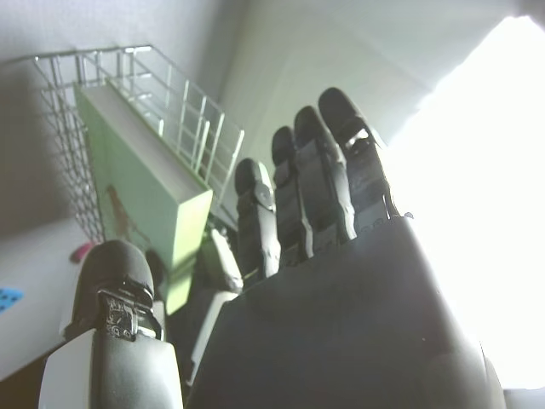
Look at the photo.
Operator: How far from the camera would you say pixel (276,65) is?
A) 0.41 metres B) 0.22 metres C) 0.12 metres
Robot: A) 0.41 metres
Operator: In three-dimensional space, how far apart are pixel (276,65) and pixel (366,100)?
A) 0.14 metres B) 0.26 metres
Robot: A) 0.14 metres
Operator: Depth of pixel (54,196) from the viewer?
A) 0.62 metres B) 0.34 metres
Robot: B) 0.34 metres
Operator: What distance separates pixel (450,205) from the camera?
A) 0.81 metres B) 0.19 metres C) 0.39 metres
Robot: C) 0.39 metres
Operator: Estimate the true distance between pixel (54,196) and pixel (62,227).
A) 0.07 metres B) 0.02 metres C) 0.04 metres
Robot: A) 0.07 metres
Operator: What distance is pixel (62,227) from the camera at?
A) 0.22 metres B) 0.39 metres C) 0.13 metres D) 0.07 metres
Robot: B) 0.39 metres
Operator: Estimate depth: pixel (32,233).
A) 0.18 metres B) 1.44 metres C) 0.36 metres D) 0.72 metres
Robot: C) 0.36 metres
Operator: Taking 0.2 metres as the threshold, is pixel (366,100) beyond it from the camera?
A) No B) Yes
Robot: B) Yes
